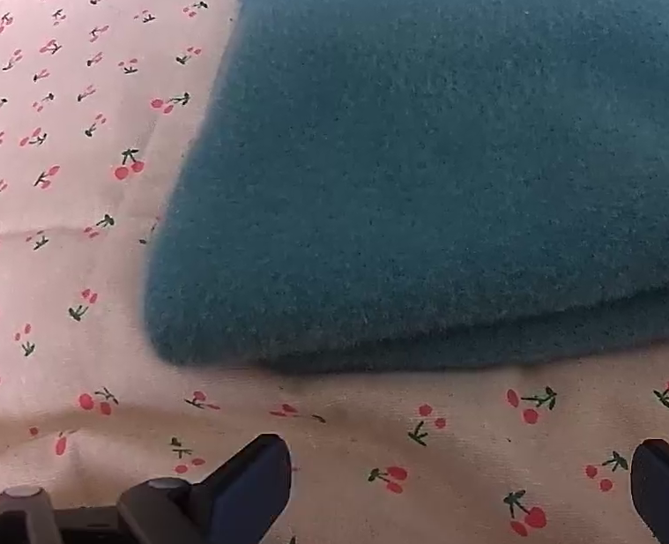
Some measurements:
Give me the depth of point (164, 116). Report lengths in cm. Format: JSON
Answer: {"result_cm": 28.7}
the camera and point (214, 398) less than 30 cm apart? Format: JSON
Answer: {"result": true}
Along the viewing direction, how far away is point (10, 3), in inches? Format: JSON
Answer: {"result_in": 15.0}
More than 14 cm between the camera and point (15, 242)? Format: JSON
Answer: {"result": true}
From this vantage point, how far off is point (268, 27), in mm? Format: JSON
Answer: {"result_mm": 220}
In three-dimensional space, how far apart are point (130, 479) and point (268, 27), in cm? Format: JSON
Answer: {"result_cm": 15.6}
